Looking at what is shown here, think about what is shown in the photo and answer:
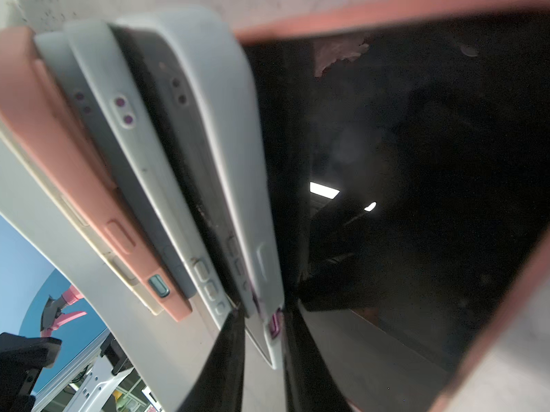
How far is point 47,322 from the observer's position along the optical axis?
0.416 m

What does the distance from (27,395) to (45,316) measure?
0.240m

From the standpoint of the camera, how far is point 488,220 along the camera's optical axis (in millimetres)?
50

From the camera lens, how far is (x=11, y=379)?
0.771 feet

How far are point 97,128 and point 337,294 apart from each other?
9.5 centimetres

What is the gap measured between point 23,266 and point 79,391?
1.124ft

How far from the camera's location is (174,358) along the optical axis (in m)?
0.160

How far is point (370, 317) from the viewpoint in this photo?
0.086 m

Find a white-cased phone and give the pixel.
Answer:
(221, 143)

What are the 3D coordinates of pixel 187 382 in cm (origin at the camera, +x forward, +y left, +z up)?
(15.3, 5.9, -10.8)

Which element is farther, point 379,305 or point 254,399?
point 254,399

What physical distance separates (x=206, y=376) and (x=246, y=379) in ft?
0.340

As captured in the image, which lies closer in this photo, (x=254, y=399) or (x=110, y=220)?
(x=110, y=220)

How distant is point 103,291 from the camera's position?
17.1 cm

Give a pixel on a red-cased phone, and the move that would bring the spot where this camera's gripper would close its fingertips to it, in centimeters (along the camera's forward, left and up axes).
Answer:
[424,178], offset (-4.6, -4.0, 5.2)

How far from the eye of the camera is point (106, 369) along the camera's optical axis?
43.4 cm

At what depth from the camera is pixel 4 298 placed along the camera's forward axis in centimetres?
52.5

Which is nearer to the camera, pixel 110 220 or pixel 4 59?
pixel 4 59

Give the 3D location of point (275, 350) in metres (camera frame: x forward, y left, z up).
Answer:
(0.090, 0.001, -0.050)
